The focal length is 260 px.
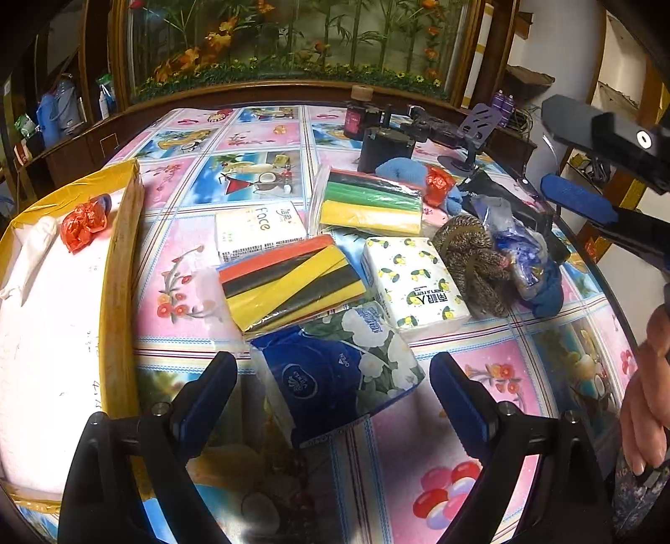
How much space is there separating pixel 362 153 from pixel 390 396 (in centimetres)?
25.9

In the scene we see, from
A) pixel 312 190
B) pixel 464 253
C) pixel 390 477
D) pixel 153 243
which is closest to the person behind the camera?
pixel 390 477

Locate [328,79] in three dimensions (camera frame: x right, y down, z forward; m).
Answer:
(-0.028, -0.996, 0.982)

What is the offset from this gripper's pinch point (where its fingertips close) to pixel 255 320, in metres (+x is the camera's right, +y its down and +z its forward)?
(-0.044, -0.013, 0.007)

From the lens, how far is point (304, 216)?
22.6cm

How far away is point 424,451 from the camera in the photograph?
0.369 ft

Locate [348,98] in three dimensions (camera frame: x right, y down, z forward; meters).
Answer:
(0.069, -0.903, 1.031)

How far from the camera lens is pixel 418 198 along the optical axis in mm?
191

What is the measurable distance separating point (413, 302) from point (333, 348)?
0.058 meters

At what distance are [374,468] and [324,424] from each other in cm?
4.3

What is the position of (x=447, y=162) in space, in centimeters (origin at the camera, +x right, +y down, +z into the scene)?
(19.1, -20.0, 37.1)

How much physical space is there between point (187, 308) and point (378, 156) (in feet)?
0.768

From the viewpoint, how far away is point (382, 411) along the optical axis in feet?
0.416

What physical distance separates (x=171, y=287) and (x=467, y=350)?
0.710ft

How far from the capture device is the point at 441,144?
1.426ft

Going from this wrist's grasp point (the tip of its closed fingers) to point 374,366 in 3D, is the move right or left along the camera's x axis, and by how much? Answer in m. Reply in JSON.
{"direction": "right", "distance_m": 0.020}

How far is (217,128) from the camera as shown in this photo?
38.3 cm

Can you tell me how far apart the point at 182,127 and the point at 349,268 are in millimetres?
486

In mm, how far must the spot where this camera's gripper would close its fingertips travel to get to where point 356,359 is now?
17

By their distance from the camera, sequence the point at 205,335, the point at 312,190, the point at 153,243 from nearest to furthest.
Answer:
the point at 205,335, the point at 153,243, the point at 312,190

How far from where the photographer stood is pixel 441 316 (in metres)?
0.143

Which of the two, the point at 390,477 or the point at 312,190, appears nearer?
the point at 390,477

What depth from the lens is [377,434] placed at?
0.389ft

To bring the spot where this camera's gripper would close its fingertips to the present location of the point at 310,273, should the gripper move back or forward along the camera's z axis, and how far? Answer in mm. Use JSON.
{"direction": "forward", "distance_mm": 29}

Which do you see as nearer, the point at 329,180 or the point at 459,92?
the point at 329,180

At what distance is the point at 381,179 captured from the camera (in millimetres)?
199

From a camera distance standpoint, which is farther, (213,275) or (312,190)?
(312,190)
